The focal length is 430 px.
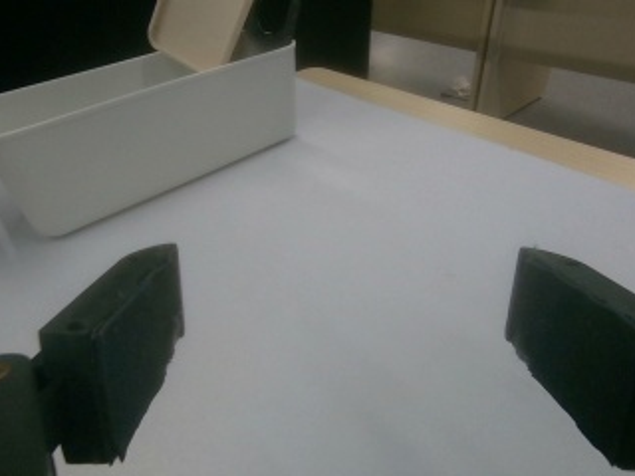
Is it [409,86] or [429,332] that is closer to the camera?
[429,332]

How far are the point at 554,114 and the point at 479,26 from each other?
663mm

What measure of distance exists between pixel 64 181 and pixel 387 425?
28.5 cm

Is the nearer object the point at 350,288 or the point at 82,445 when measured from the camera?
the point at 82,445

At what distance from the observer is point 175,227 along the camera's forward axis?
348mm

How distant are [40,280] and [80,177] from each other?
83 mm

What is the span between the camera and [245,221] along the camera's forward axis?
13.77 inches

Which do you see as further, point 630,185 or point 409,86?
point 409,86

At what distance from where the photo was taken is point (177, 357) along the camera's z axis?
0.251 metres

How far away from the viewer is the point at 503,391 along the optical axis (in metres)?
0.225

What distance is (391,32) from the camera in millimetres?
1953

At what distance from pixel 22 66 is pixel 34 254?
0.595 m

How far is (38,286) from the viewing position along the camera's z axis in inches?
11.89

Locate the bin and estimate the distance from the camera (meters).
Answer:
(131, 139), 0.339 meters

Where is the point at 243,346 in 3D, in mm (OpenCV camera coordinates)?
(-44, 64, 255)

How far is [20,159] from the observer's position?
295 mm

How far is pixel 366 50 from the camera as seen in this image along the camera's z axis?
4.891ft

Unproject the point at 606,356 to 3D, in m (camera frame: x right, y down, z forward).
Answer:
(0.048, 0.019, 0.072)
